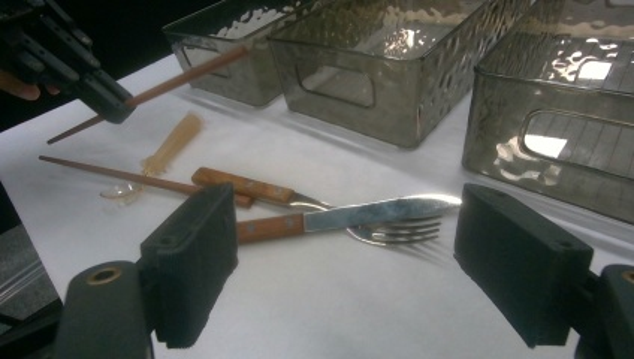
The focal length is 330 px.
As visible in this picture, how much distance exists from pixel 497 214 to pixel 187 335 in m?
0.077

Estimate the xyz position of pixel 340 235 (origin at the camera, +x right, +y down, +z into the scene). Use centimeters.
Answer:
(1.6, 3.7, 21.5)

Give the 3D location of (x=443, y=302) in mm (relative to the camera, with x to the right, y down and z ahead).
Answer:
(67, 66, 172)

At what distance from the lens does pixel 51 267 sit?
0.787 ft

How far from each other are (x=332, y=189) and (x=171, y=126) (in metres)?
0.220

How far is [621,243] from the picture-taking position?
0.585ft

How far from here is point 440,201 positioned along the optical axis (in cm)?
22.1

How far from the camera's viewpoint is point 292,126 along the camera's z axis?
1.052 feet

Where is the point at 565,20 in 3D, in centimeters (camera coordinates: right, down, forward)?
(26.9, -17.2, 34.8)

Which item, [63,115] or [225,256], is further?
[63,115]

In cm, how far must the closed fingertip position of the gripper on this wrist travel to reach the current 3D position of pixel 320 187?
13.9

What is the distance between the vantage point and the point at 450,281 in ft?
0.588

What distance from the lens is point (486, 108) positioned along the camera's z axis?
0.194 metres

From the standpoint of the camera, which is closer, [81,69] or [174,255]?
[174,255]

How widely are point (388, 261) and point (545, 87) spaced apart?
12.5 cm

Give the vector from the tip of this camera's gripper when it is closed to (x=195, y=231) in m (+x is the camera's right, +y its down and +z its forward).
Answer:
(-0.035, 0.005, -0.041)

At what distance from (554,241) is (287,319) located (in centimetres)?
14.6

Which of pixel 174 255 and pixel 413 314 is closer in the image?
pixel 174 255

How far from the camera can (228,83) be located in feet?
1.184

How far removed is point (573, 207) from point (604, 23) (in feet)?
0.845

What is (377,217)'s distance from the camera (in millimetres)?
213

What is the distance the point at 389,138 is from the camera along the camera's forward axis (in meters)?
0.267

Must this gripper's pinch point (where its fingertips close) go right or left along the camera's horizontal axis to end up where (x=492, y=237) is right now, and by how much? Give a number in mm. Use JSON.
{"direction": "right", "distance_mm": 36}

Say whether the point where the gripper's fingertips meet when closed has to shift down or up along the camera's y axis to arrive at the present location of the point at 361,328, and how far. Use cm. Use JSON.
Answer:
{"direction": "down", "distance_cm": 7.1}

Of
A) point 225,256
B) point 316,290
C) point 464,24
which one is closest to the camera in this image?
point 225,256

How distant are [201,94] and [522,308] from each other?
0.409 m

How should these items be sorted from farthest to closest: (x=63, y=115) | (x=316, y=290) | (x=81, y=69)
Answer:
(x=63, y=115)
(x=81, y=69)
(x=316, y=290)
